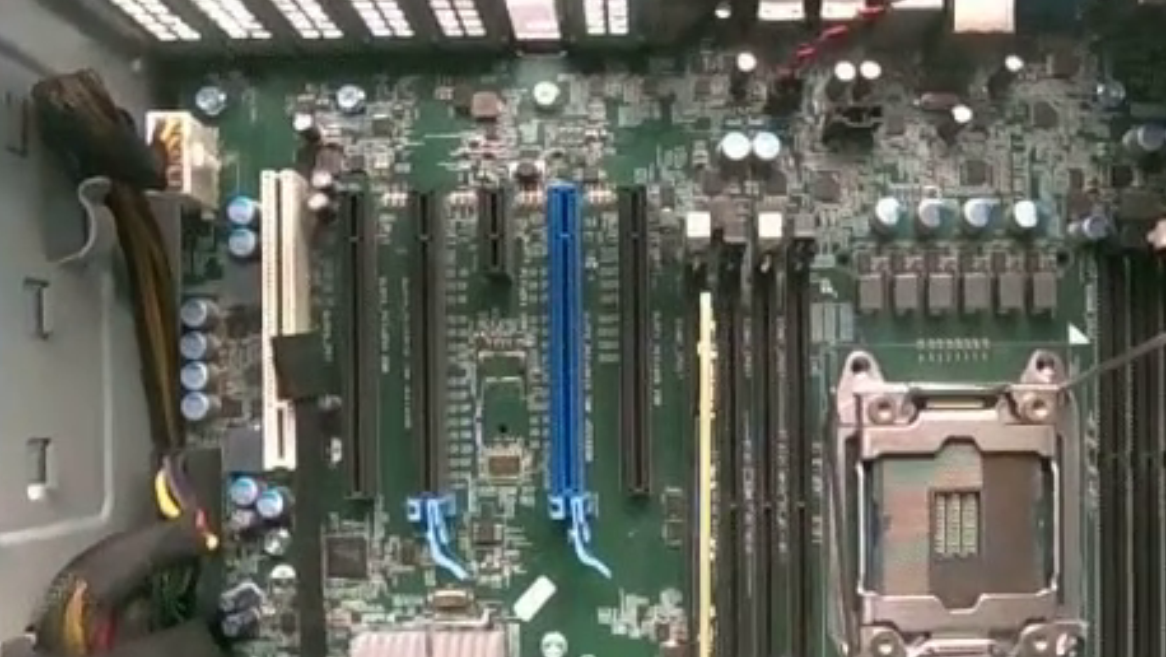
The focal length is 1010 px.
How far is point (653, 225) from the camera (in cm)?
29.8
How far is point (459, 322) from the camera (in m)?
0.30
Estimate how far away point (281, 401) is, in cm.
28.2
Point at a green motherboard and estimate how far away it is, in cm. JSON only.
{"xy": [805, 225], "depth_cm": 28.1}
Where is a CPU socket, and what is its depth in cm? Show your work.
Pixel: (950, 487)
Opposite edges: (833, 523), (1075, 520)
Size in pixels = √((1075 − 833)² + (523 − 520)²) = 242 px
Actual size ≈ 7.3 cm
Depth = focal length × actual size ÷ size in pixels = 1010 × 7.3 ÷ 242 = 30.5 cm
